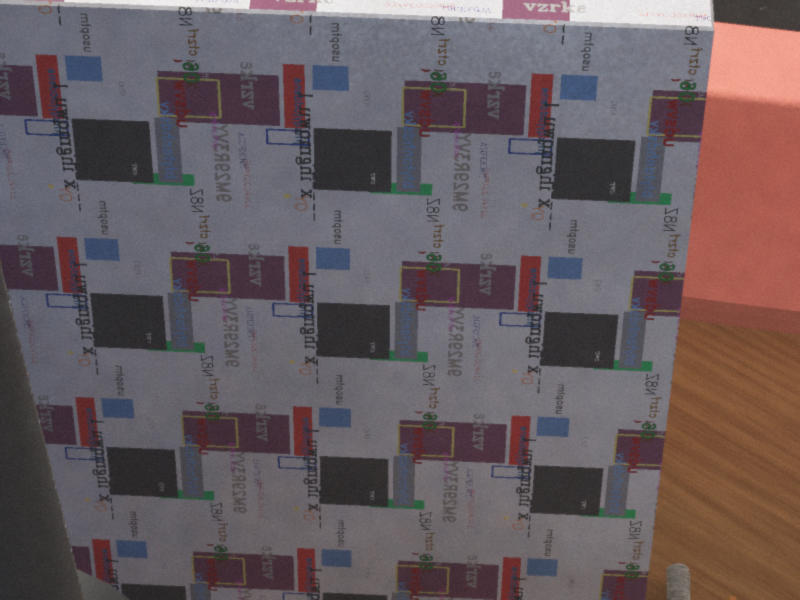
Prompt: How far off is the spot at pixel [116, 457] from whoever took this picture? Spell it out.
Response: Seventy-five centimetres.

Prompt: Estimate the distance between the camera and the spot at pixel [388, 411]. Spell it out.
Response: Seventy-three centimetres.

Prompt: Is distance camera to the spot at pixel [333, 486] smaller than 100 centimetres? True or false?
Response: True.

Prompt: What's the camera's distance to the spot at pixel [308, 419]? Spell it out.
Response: Seventy-four centimetres.

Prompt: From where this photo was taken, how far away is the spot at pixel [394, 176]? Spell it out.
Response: Sixty-seven centimetres.

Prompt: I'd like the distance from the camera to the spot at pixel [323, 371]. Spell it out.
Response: Seventy-two centimetres.

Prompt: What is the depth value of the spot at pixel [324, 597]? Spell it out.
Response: Seventy-nine centimetres.

